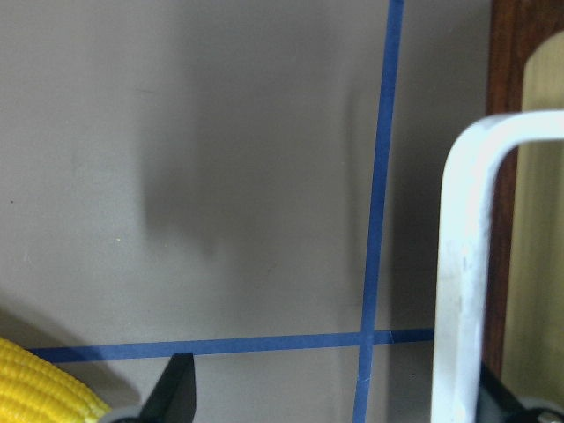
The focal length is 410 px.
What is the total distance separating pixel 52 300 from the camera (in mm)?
238

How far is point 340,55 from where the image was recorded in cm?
25.0

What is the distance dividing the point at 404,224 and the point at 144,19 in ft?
0.664

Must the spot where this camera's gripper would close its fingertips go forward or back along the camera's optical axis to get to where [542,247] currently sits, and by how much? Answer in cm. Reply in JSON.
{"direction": "forward", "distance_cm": 2.5}

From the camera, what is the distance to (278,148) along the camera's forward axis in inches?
9.89

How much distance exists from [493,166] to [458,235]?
27mm

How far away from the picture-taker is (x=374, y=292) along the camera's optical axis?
283mm

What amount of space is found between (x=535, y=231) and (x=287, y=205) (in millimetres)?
134

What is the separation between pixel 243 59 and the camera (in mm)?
238

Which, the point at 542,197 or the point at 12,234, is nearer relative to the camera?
the point at 542,197

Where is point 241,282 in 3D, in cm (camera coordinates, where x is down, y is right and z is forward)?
(4.4, -2.7, 26.1)

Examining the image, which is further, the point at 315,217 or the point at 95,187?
the point at 315,217

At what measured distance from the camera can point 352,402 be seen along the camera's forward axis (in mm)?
295

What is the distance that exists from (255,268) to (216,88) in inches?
4.42

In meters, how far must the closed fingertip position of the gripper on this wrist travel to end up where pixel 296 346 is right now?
0.121

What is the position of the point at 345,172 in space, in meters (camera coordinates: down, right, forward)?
(-0.026, 0.039, 0.263)

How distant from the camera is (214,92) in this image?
23.8 cm

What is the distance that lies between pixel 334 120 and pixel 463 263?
0.142m

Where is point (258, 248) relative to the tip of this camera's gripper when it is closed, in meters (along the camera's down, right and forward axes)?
(-0.035, -0.029, 0.099)

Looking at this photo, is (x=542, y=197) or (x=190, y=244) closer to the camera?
(x=542, y=197)

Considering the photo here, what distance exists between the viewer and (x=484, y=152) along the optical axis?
14.2 centimetres

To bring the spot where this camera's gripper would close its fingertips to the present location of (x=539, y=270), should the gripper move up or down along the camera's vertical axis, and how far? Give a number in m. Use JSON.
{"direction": "up", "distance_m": 0.031}

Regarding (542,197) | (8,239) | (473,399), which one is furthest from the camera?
(8,239)

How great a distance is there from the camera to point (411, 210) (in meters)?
0.278

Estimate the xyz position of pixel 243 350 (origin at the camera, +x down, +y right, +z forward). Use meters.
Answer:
(0.090, -0.027, 0.269)

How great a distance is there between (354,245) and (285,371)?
0.098 meters

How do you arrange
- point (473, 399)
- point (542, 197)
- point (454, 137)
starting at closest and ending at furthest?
point (473, 399) → point (542, 197) → point (454, 137)
